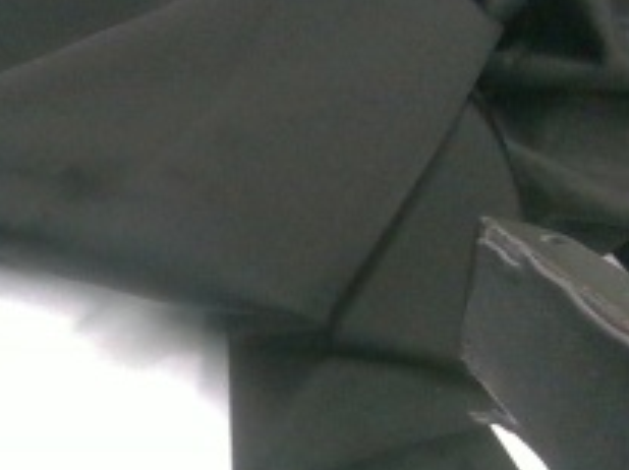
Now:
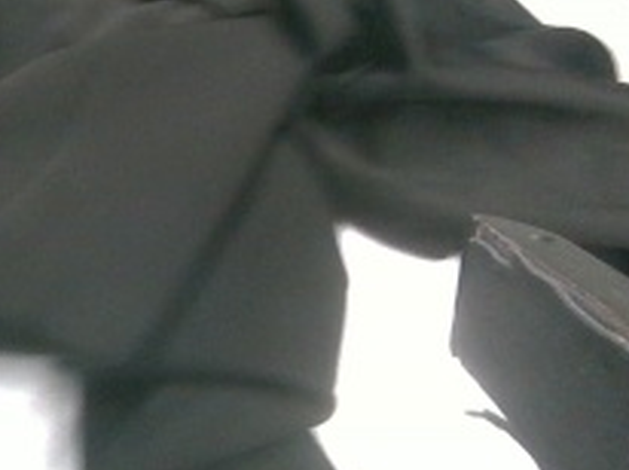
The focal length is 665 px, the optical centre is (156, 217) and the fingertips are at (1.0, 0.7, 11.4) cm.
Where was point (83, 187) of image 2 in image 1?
[254, 134]
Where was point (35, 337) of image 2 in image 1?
[190, 291]
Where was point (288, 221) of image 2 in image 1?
[469, 193]
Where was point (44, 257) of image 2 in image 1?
[207, 206]
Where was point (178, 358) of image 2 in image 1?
[349, 332]
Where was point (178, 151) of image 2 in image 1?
[357, 102]
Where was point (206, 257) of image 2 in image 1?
[388, 225]
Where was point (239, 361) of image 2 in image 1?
[417, 343]
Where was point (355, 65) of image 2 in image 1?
[515, 42]
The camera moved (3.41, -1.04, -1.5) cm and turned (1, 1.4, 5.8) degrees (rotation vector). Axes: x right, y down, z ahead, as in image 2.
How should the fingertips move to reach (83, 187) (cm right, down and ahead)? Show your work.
Same point in image 1: (254, 134)
Lens distortion: small
With the camera's turn undone = (254, 134) rotated by (-1, -1.4, -5.8) degrees = (229, 137)
Disparity in x = 229 - 83 = 146 px
Pixels from centre = 229 - 156 = 73 px
Depth = (focal length * move right - pixels from centre * move ahead) / disparity = (665 * 3.41 - 73 * (-1.5)) / 146 = (2267.65 - (-109.5)) / 146 = 2377.15 / 146 = 16.3 cm
Right of the camera = (x - centre x) * depth / focal length = (83 - 156) * 16.3 / 665 = -1.8 cm
Down from the camera = (y - centre y) * depth / focal length = (187 - 217) * 16.3 / 665 = -0.7 cm
Offset = (right, down, depth) - fingertips = (-1.8, -0.7, 16.3) - (1.0, 0.7, 11.4) = (-2.8, -1.4, 4.9) cm
Between the fingers? no
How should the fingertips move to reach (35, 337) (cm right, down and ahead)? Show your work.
Same point in image 1: (190, 291)
Lens distortion: small
With the camera's turn undone = (190, 291) rotated by (-1, -1.4, -5.8) degrees = (182, 300)
Disparity in x = 182 - 35 = 147 px
Pixels from centre = 182 - 156 = 26 px
Depth = (focal length * move right - pixels from centre * move ahead) / disparity = (665 * 3.41 - 26 * (-1.5)) / 147 = (2267.65 - (-39)) / 147 = 2306.65 / 147 = 15.7 cm
Right of the camera = (x - centre x) * depth / focal length = (35 - 156) * 15.7 / 665 = -2.9 cm
Down from the camera = (y - centre y) * depth / focal length = (337 - 217) * 15.7 / 665 = 2.8 cm
Offset = (right, down, depth) - fingertips = (-2.9, 2.8, 15.7) - (1.0, 0.7, 11.4) = (-3.9, 2.1, 4.3) cm
Between the fingers? no
